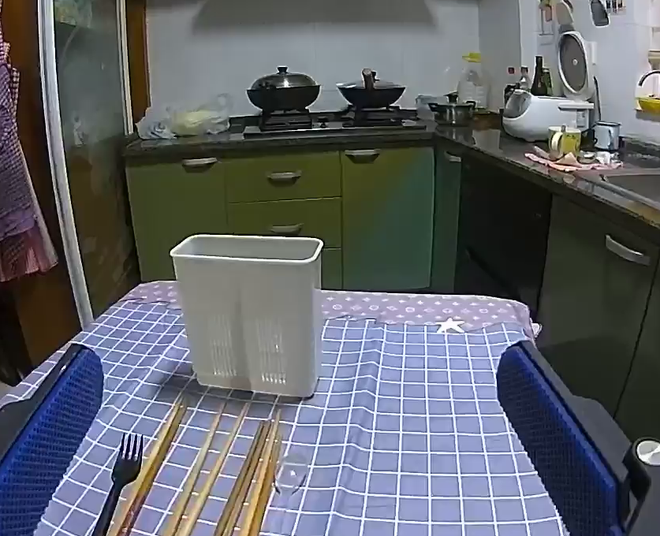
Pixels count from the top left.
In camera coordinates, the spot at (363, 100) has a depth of two hundred four centimetres.
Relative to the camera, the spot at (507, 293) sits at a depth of one hundred forty-three centimetres.
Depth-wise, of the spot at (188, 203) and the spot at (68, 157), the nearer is the spot at (68, 157).
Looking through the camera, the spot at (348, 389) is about fifty-one centimetres away.
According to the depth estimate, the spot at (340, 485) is thirty-nine centimetres from the camera.
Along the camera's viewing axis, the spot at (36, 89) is one hundred eighteen centimetres out.
